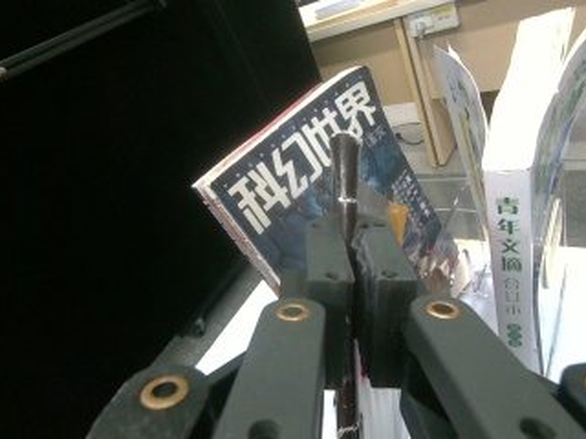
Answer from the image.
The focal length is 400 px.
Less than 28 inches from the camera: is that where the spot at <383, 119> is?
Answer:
Yes
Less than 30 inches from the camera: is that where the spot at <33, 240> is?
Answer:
No
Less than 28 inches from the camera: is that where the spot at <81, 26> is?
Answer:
No
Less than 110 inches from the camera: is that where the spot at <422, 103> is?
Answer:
Yes
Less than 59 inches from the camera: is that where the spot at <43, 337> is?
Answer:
Yes
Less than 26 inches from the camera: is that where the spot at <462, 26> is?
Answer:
No
